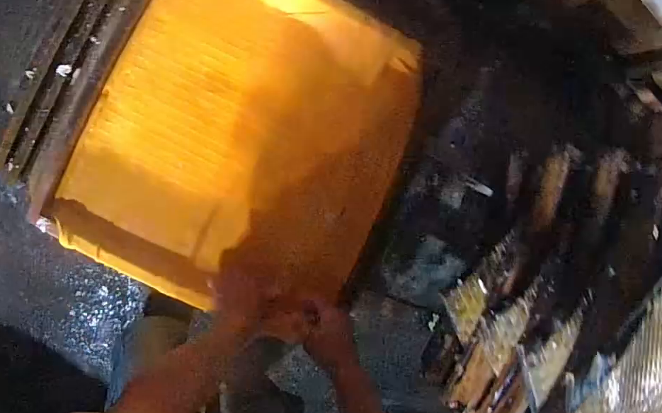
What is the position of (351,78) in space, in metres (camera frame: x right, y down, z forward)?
(0.039, -0.217, 0.728)

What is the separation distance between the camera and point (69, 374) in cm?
117.0

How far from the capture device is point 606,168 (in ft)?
2.187

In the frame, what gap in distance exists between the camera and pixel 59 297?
1.101 m

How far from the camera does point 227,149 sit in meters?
0.694

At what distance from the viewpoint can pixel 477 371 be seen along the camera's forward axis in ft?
2.542

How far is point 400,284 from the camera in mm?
1369

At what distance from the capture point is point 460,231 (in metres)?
1.439

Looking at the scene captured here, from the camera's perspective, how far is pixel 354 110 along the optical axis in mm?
738

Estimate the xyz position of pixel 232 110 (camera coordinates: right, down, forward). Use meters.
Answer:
(-0.160, -0.156, 0.689)

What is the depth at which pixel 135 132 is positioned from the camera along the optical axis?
2.137ft
